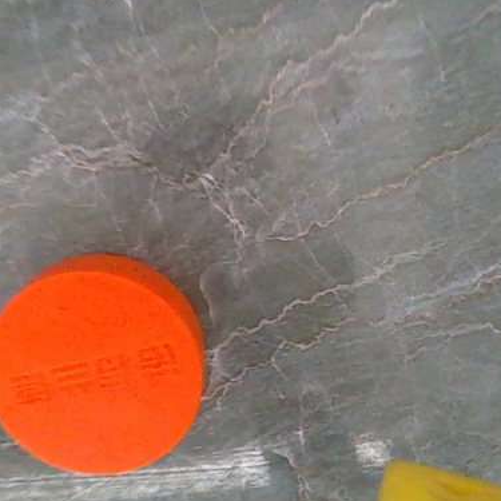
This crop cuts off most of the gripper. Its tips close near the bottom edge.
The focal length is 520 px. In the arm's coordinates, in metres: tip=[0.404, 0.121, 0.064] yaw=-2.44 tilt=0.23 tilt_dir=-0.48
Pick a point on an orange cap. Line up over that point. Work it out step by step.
Orange cap: at (94, 361)
Spot straight below the gripper: (186, 419)
Gap right in the picture ~ -0.021 m
Gap up in the picture ~ 0.014 m
Picture right, in the arm's axes = (cos(yaw), sin(yaw)) = (cos(-2.44), sin(-2.44)) = (-0.764, -0.645)
Picture up, in the arm's axes = (-sin(yaw), cos(yaw)) = (0.645, -0.764)
Move = gap right * picture right + gap up * picture up = -0.021 * (-0.764, -0.645) + 0.014 * (0.645, -0.764) = (0.025, 0.003) m
Goal = tip + move = (0.404, 0.121) + (0.025, 0.003) = (0.429, 0.124) m
Length of the move = sqrt(0.025**2 + 0.003**2) = 0.025 m
Lined up to begin with (within 0.02 m)? 0.025 >= 0.02, so no
